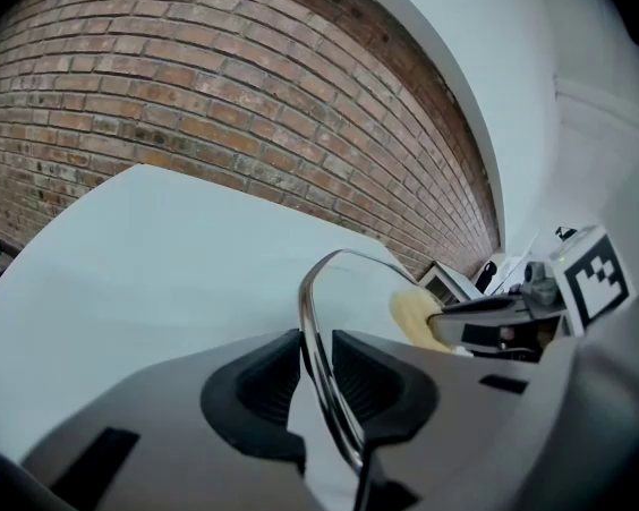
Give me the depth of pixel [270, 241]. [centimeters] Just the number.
29.8
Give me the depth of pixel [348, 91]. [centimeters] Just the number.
38.7
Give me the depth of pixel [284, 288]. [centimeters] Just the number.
23.0
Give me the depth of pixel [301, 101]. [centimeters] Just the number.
37.7
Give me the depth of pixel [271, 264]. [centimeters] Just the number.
25.3
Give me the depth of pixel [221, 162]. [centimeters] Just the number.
41.5
